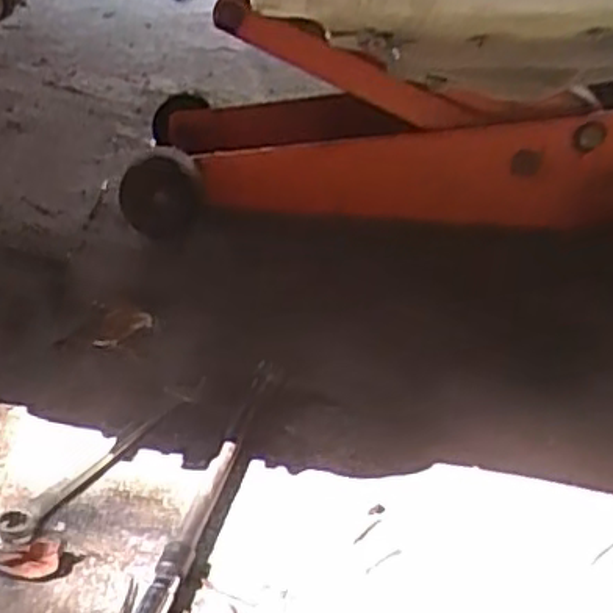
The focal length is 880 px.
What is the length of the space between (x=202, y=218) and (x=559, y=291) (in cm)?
39.4

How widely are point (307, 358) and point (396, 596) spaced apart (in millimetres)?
322

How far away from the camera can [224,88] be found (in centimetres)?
158.5

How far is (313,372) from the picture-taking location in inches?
32.75

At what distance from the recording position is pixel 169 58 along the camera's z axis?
1.635 metres

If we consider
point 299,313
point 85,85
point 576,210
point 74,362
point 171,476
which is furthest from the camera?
point 85,85

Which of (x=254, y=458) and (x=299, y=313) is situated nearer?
(x=254, y=458)

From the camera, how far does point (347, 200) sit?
39.97 inches

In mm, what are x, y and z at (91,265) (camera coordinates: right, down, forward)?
(-244, -47, 1000)

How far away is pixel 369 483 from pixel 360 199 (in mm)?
432

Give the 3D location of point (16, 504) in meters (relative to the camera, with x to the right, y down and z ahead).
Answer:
(-0.213, 0.144, 0.622)

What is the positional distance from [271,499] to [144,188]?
1.506 ft

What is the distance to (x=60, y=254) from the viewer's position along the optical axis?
1.009 metres

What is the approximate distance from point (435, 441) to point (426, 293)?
10.06 inches

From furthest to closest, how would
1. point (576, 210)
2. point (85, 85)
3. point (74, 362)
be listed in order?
1. point (85, 85)
2. point (576, 210)
3. point (74, 362)

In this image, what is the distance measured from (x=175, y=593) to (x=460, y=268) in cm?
54.3

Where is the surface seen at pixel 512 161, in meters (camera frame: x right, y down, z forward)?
(0.220, -0.153, 1.006)

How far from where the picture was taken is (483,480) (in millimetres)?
677

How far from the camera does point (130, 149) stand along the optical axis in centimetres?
123.4

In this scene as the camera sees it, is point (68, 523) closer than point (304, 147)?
Yes

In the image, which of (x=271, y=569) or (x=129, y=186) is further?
(x=129, y=186)

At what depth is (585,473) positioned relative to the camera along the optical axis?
70.5cm

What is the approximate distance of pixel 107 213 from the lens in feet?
3.412
